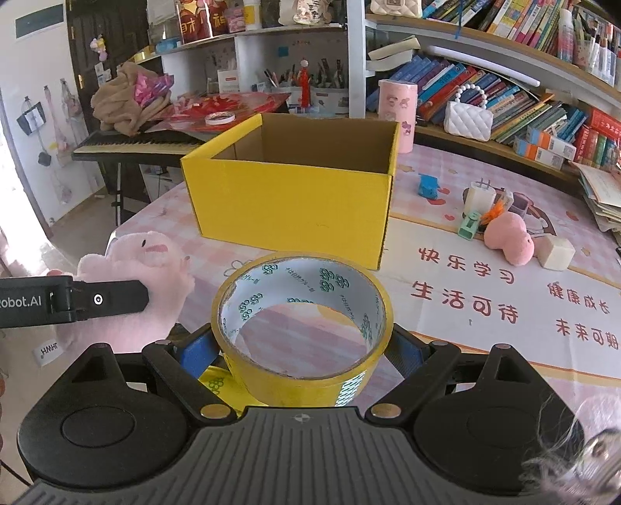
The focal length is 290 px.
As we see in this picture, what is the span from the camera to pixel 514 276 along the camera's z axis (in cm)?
30.2

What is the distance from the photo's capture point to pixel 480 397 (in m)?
0.054

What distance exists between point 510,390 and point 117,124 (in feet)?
3.959

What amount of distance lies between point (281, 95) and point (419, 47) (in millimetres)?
422

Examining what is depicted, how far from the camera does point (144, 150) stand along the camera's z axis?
2.315 feet

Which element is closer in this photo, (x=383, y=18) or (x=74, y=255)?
(x=383, y=18)

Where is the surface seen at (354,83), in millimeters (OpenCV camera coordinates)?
(138, -442, 629)

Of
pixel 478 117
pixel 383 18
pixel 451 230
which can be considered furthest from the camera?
pixel 478 117

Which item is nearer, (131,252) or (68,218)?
(131,252)

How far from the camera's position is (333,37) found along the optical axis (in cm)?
79.2

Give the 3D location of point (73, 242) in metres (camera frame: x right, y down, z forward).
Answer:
(-1.681, -0.116, 1.669)

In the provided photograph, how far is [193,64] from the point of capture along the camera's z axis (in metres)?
1.003

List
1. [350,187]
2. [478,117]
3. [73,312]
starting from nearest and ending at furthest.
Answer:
1. [73,312]
2. [350,187]
3. [478,117]

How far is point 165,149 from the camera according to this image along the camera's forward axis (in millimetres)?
677

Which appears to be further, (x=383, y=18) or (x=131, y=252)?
(x=383, y=18)

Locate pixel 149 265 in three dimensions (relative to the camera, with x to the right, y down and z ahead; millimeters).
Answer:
(-93, 5, 162)

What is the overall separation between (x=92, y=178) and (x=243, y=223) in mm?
2546

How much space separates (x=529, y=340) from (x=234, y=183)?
14.51 inches

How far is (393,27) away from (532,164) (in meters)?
0.518

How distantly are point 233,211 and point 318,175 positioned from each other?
0.394 feet

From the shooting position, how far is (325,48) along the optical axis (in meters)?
0.832

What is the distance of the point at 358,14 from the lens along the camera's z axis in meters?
0.497

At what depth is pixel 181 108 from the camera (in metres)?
0.817
